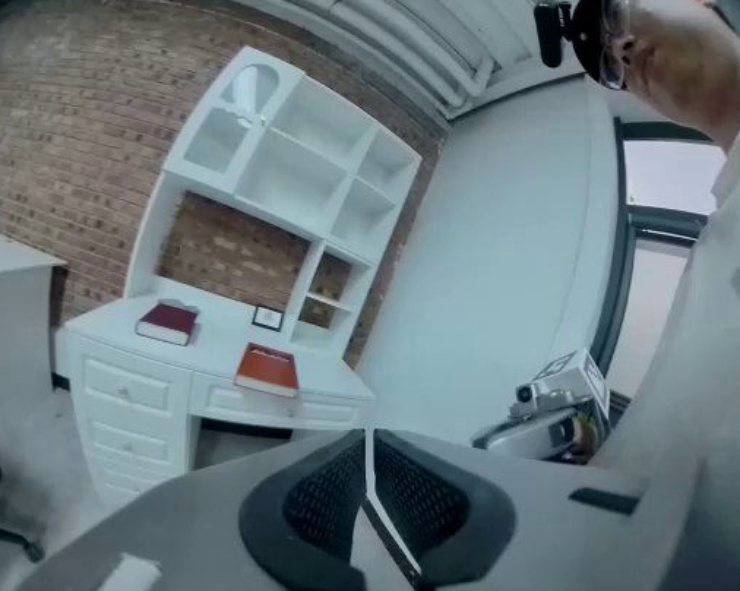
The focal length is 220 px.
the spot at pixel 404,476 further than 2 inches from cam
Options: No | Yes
Yes
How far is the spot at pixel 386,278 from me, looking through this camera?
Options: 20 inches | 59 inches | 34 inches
59 inches
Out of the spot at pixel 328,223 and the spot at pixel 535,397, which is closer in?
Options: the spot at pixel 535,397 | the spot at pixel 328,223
the spot at pixel 535,397
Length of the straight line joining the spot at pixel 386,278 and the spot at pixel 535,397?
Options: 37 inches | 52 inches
52 inches
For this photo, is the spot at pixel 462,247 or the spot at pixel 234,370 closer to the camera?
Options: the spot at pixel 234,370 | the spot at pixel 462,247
the spot at pixel 234,370
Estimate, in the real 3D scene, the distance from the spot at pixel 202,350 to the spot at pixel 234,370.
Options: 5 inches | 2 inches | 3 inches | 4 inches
5 inches
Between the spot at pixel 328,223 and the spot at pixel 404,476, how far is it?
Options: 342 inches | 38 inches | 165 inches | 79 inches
38 inches
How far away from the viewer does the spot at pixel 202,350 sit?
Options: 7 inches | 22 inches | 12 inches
22 inches
